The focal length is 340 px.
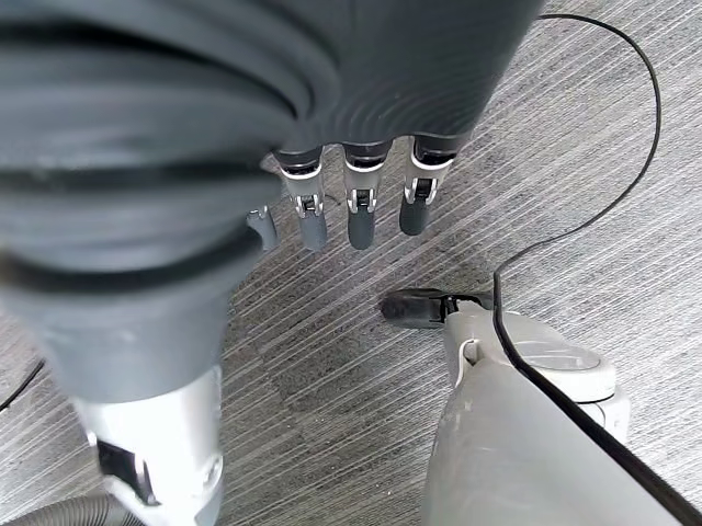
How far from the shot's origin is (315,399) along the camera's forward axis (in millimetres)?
660

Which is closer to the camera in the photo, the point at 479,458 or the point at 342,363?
the point at 479,458

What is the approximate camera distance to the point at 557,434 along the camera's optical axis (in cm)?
19.8

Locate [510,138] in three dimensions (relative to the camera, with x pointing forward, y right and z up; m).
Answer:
(0.563, 0.284, 0.231)

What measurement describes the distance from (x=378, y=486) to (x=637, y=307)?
0.519 m

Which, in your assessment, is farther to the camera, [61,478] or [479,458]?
[61,478]

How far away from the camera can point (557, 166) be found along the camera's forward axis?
54.7 centimetres

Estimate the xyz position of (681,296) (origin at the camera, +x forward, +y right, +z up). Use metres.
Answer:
(0.513, 0.517, -0.023)

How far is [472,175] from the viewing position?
0.579 m

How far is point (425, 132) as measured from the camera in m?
0.093

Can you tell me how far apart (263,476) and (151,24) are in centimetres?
78.4

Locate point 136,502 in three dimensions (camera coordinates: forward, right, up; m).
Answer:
(0.071, -0.041, -0.045)

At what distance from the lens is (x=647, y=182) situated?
51.8 centimetres

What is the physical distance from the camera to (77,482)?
80.0 centimetres

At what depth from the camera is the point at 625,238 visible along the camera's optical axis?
0.528m

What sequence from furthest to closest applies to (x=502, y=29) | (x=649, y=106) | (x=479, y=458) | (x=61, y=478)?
1. (x=61, y=478)
2. (x=649, y=106)
3. (x=479, y=458)
4. (x=502, y=29)

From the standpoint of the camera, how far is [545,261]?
0.556 metres

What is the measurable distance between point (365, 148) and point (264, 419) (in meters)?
0.658

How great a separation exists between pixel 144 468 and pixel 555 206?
63.7 centimetres

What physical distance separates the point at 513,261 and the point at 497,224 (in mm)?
67

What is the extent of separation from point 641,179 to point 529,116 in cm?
18.9

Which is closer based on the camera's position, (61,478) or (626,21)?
(626,21)

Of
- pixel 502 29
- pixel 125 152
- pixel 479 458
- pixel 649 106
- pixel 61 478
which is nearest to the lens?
pixel 125 152
